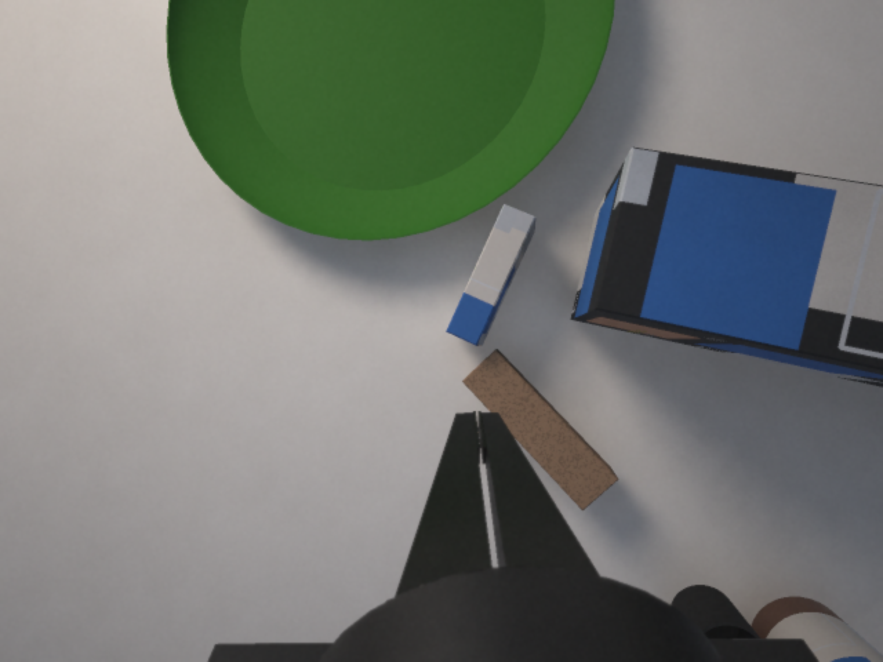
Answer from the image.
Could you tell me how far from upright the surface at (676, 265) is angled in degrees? Roughly 90 deg.
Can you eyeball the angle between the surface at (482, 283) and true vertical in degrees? Roughly 90 deg.
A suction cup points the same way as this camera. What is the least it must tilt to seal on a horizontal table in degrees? Roughly 10 deg.
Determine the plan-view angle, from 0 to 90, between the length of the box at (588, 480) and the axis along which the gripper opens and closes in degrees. Roughly 47 deg.
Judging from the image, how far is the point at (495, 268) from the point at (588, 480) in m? Roughly 0.12 metres.
